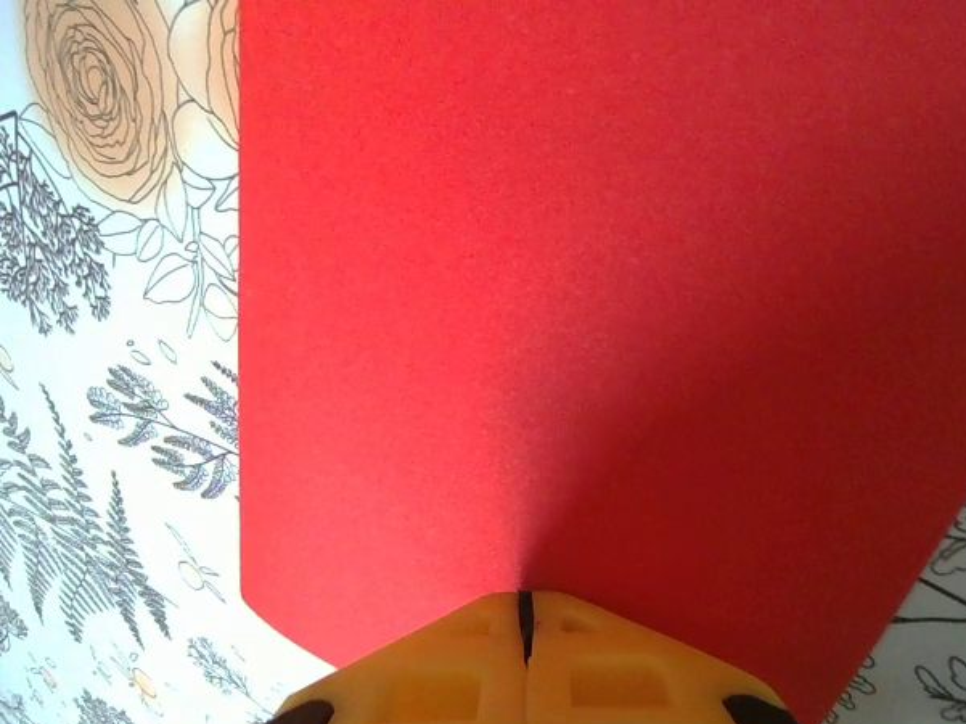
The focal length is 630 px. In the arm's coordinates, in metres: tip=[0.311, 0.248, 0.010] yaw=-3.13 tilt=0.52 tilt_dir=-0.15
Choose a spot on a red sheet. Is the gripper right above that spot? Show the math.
Red sheet: pixel (637, 309)
Where the gripper would land: (529, 621)
Gap right in the image ≈ 0.015 m
Gap up in the image ≈ 0.049 m
Image right, in the arm's axes = (cos(yaw), sin(yaw)) = (cos(-3.13), sin(-3.13)) = (-1.000, -0.012)
Image up, in the arm's axes = (-sin(yaw), cos(yaw)) = (0.012, -1.000)
Move = gap right × image right + gap up × image up = 0.015 × (-1.000, -0.012) + 0.049 × (0.012, -1.000) = (-0.014, -0.049) m
New position = tip + move = (0.311, 0.248) + (-0.014, -0.049) = (0.297, 0.199) m
Distance to move = √((-0.014)² + (-0.049)²) = 0.051 m
Lined up (within 0.02 m)? 0.051 ≥ 0.02, so no
